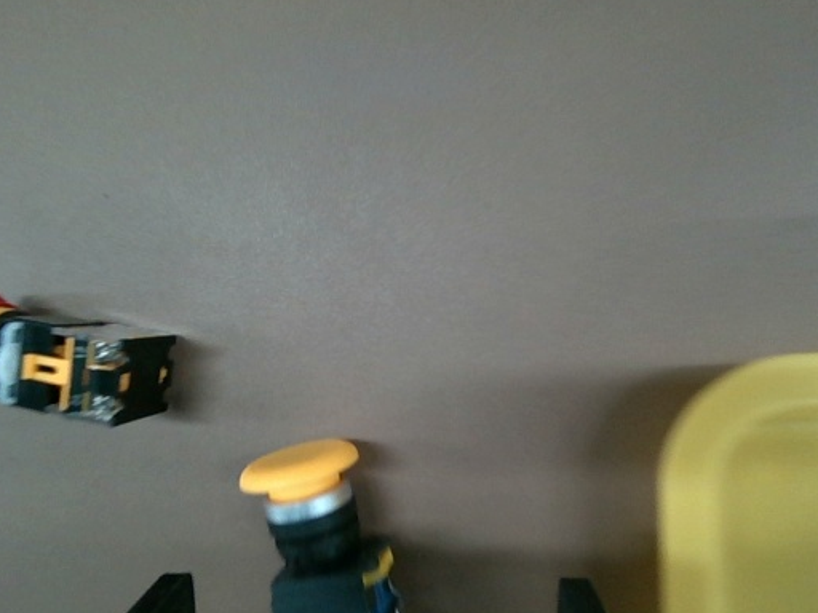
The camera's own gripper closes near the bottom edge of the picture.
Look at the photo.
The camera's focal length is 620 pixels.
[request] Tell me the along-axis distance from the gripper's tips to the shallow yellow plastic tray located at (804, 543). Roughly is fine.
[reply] 1 in
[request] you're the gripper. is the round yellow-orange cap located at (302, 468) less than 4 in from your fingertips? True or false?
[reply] True
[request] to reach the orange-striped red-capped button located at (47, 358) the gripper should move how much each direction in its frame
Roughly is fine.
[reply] 4 in left, 2 in up, 2 in forward
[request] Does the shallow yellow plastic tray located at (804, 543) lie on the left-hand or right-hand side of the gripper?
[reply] Right
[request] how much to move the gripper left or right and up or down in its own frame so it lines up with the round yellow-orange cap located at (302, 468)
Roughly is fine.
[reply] 1 in left, 1 in up
